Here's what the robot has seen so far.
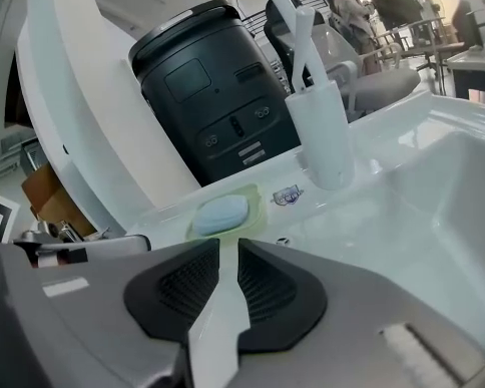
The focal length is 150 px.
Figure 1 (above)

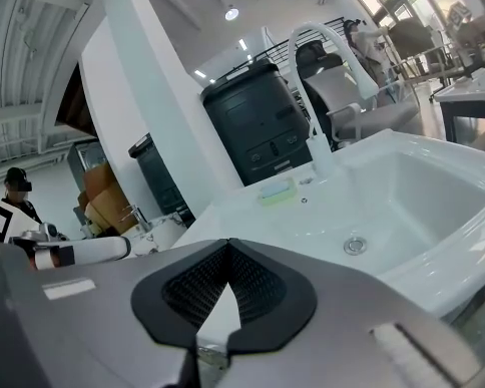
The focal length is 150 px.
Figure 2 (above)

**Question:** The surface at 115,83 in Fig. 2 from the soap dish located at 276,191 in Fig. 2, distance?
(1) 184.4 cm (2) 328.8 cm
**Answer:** (1) 184.4 cm

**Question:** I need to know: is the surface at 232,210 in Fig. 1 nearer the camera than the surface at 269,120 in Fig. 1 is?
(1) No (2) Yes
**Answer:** (2) Yes

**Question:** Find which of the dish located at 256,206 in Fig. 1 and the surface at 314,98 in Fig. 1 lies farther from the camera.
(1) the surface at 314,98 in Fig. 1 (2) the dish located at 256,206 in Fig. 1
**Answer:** (2) the dish located at 256,206 in Fig. 1

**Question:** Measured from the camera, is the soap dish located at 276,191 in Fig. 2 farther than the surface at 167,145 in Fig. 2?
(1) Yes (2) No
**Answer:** (2) No

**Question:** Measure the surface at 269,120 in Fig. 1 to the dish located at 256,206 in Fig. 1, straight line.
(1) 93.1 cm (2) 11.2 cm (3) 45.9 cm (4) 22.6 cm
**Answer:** (3) 45.9 cm

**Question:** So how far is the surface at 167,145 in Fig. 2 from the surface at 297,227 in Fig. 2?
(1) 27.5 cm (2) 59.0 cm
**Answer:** (2) 59.0 cm

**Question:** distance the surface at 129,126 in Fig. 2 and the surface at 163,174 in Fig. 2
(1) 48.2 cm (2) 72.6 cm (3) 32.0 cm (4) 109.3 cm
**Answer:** (2) 72.6 cm

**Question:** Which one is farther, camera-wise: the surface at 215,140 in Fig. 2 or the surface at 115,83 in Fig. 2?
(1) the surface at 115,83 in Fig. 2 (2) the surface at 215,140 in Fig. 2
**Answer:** (1) the surface at 115,83 in Fig. 2

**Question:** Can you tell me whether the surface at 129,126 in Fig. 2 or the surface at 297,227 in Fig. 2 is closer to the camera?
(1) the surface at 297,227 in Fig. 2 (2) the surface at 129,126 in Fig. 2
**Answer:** (1) the surface at 297,227 in Fig. 2

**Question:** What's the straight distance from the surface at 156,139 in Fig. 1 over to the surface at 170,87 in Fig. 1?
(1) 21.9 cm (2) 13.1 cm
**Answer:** (1) 21.9 cm

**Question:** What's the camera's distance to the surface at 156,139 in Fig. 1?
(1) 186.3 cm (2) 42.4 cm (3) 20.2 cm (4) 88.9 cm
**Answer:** (2) 42.4 cm

